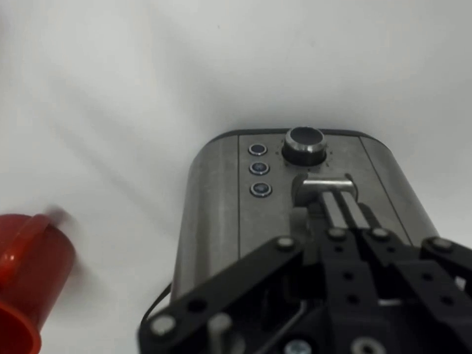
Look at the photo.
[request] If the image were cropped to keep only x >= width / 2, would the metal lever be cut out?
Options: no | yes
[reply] no
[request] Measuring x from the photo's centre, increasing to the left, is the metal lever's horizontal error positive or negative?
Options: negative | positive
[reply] negative
